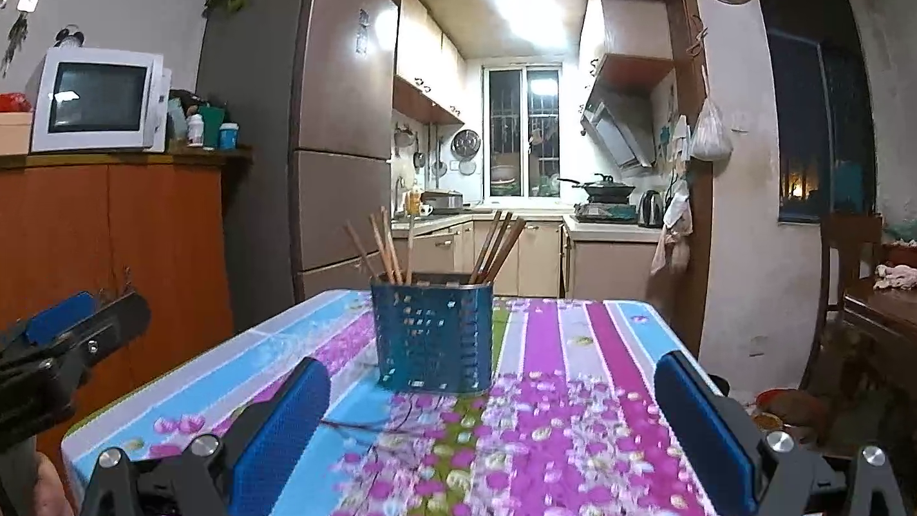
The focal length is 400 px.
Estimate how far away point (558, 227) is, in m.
3.289
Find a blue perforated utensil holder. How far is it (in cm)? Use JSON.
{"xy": [431, 332], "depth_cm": 44.7}
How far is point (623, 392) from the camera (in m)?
0.457
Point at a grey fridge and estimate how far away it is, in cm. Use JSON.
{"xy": [299, 64], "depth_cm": 96.0}
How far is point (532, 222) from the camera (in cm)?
333.6
